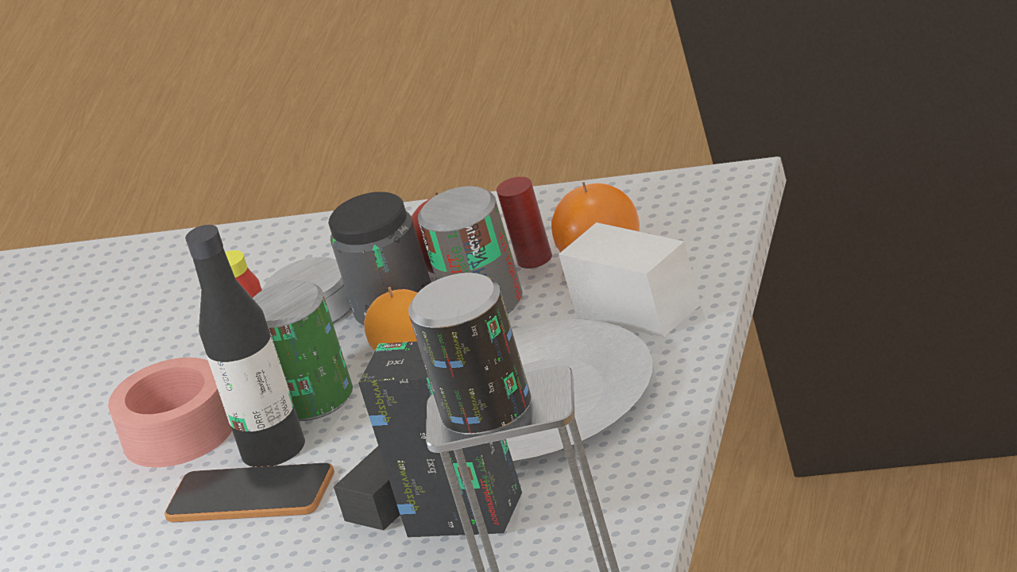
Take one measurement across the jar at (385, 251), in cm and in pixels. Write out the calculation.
True size ≈ 7.7 cm
Edge pixels: (339, 266), (418, 241)
Size in the image = √((418 - 339)² + (266 - 241)²) = 83 px
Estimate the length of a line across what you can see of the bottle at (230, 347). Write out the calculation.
True size ≈ 5.9 cm
Edge pixels: (206, 356), (270, 335)
Size in the image = √((270 - 206)² + (356 - 335)²) = 67 px
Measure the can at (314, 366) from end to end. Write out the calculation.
True size ≈ 12.6 cm
Edge pixels: (283, 282), (332, 412)
Size in the image = √((332 - 283)² + (412 - 282)²) = 139 px
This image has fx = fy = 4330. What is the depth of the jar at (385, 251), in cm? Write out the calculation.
Depth = focal length · true size / size in the image = 4330 · 7.7 / 83 = 401.7 cm
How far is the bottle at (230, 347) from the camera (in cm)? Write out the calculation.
Depth = focal length · true size / size in the image = 4330 · 5.9 / 67 = 381.3 cm
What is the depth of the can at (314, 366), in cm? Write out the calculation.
Depth = focal length · true size / size in the image = 4330 · 12.6 / 139 = 392.5 cm
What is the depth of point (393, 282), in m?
4.013
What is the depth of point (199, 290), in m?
4.196
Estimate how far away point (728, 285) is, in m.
3.957
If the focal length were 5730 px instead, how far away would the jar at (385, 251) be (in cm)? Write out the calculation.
Depth = focal length · true size / size in the image = 5730 · 7.7 / 83 = 531.6 cm
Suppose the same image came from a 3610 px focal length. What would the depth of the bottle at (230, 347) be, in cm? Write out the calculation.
Depth = focal length · true size / size in the image = 3610 · 5.9 / 67 = 317.9 cm
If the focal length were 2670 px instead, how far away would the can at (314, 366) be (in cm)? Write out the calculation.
Depth = focal length · true size / size in the image = 2670 · 12.6 / 139 = 242.0 cm
